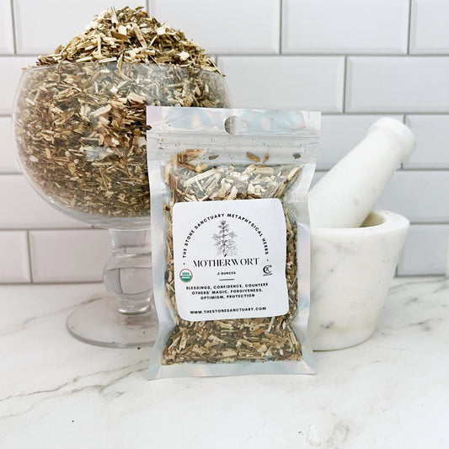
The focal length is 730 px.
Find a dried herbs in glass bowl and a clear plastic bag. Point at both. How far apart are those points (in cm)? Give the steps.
Dried herbs in glass bowl: at (109, 148), depth ≈ 43.3 cm
Clear plastic bag: at (230, 241), depth ≈ 43.3 cm
Gap in the image plane ≈ 9.0 cm
Depth gap = 43.3 - 43.3 = 0.0 cm
Total distance = √(gap in the image plane² + depth gap²) = √(9.0² + 0.0²) = 9.0 cm
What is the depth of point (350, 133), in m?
0.60
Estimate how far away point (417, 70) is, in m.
0.60
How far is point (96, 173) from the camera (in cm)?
44.0
